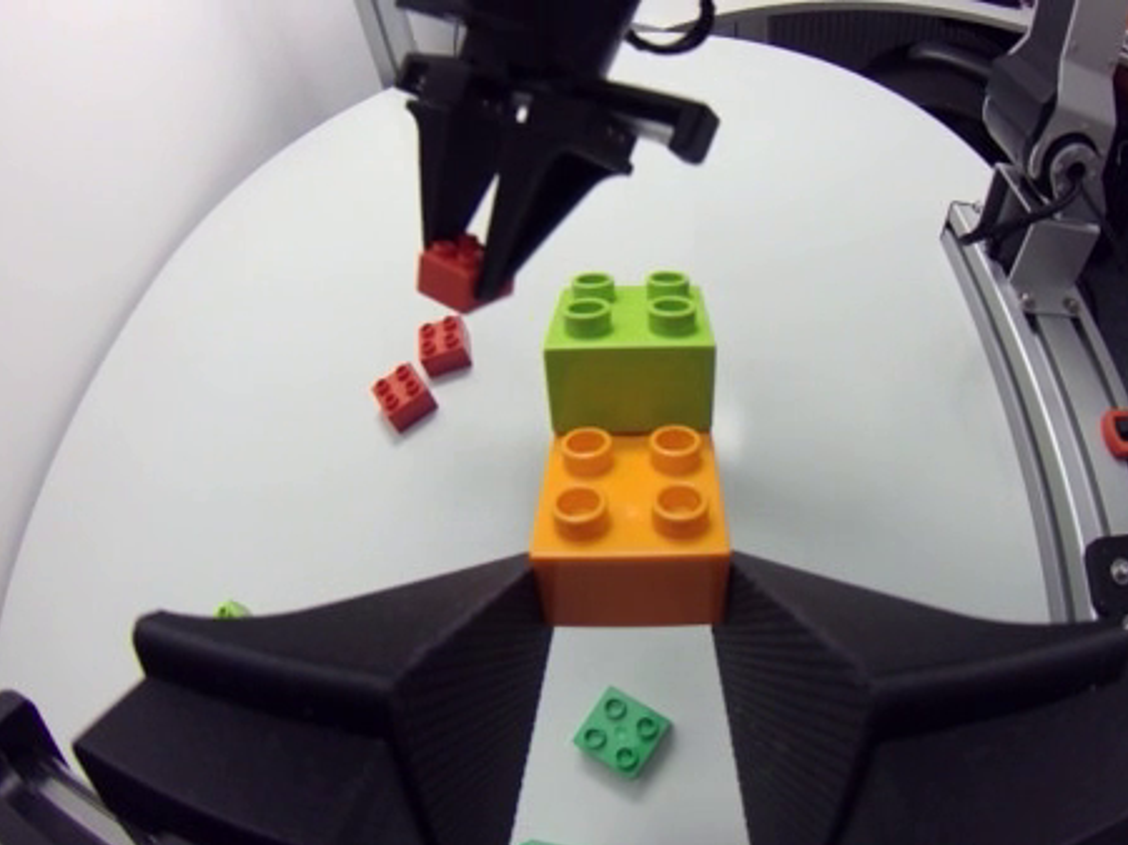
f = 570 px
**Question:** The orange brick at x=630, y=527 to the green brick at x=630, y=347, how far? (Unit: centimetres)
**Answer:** My estimate is 3.2 cm.

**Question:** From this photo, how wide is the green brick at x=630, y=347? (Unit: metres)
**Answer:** My estimate is 0.030 m.

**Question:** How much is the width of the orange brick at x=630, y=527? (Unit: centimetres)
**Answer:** The orange brick at x=630, y=527: about 3.1 cm.

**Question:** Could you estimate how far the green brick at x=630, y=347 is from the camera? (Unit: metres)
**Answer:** Close to 0.100 m.

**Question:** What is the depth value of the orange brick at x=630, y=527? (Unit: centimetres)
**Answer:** Somewhere near 8.9 cm.

